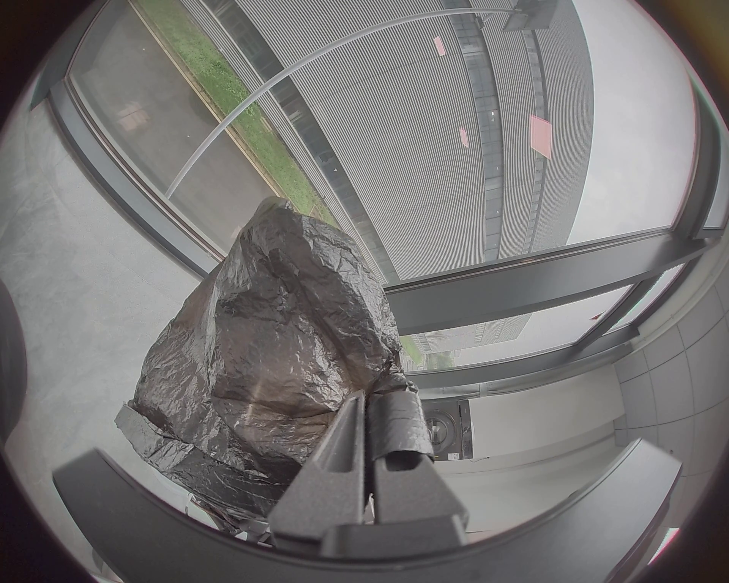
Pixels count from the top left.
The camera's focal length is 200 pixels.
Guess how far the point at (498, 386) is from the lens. 1.59 m
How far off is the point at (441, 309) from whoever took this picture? 0.57 m
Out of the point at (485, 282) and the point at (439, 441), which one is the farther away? the point at (439, 441)
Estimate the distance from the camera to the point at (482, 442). 1.37 m
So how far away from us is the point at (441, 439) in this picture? 1.49 m
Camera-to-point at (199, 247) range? 0.50 m
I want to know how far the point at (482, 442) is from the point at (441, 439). 0.41 m
